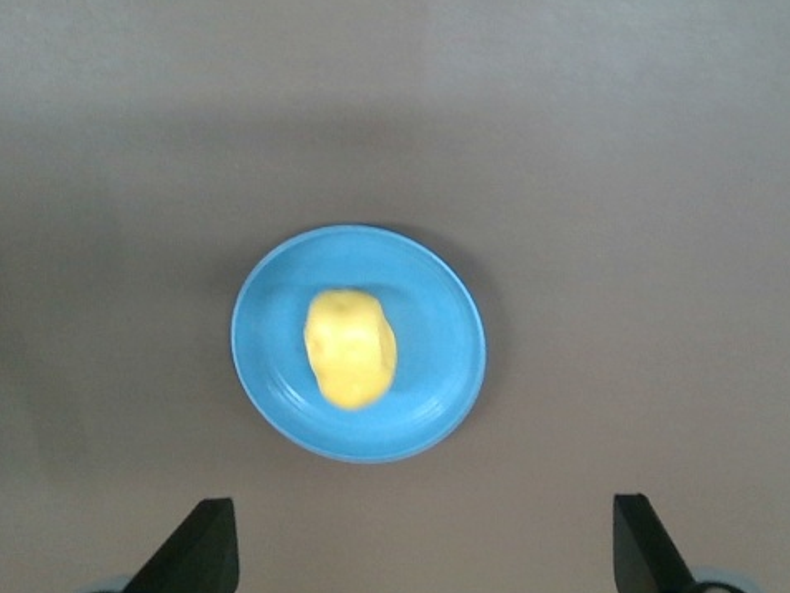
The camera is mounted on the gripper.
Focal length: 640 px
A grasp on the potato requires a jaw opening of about 6.3 cm.
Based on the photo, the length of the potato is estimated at 8.9 cm.
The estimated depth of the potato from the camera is 45.8 cm.
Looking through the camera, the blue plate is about 51.1 cm away.
